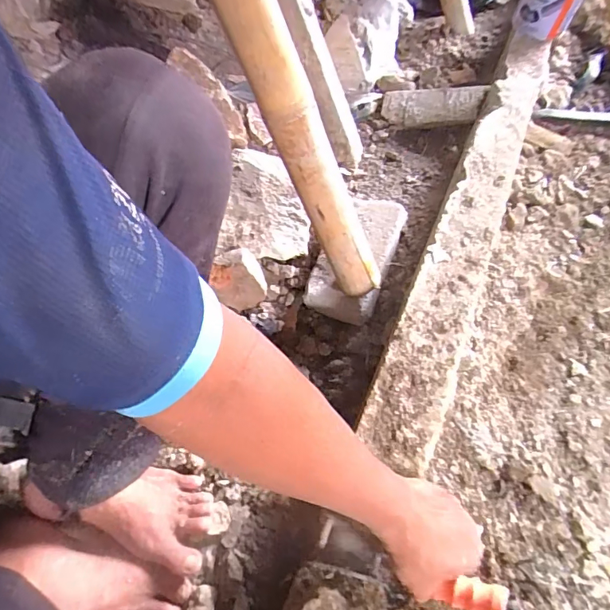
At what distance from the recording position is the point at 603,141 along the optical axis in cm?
74.3

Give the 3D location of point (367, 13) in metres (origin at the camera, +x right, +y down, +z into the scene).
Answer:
(0.108, -0.503, 0.782)

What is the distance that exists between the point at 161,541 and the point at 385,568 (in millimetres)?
249

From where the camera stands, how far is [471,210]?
1.984 ft

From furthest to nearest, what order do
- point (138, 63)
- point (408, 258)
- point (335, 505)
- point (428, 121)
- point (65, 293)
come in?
1. point (428, 121)
2. point (408, 258)
3. point (335, 505)
4. point (138, 63)
5. point (65, 293)

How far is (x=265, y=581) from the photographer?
0.53 meters

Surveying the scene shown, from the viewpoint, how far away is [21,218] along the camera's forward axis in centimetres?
16.3

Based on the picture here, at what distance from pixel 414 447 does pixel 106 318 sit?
37.4 cm

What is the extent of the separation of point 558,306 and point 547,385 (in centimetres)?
12.0

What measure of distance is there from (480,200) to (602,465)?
0.36 m

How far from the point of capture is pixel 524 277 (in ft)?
2.16

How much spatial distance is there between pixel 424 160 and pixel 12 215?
0.71 meters

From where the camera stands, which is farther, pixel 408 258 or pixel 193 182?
pixel 408 258

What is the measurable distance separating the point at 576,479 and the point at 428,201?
416 millimetres

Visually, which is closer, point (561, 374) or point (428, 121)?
point (561, 374)

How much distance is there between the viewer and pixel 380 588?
18.51 inches

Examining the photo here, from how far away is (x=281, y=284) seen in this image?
0.69 metres

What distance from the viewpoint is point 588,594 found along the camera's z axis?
19.15 inches

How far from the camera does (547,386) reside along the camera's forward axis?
0.59 m

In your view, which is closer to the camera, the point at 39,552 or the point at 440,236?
the point at 39,552

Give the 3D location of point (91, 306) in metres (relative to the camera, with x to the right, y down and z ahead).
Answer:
(-0.089, 0.001, 0.189)

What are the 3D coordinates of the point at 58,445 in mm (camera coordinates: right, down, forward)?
(-247, 141, 455)

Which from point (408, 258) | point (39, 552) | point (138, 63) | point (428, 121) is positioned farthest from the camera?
point (428, 121)
